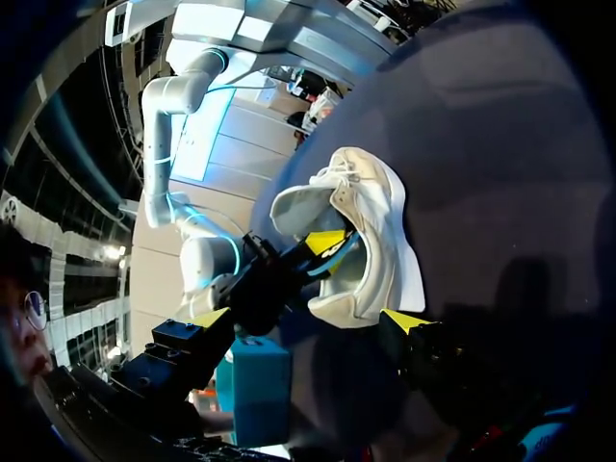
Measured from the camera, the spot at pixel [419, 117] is 0.239 metres away.
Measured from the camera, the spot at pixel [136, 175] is 4.733 metres away.
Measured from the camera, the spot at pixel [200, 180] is 1.833 metres away.
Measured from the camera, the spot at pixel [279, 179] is 0.784 metres away.
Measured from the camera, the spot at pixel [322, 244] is 0.213 metres away.
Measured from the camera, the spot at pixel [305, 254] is 0.223 metres away.
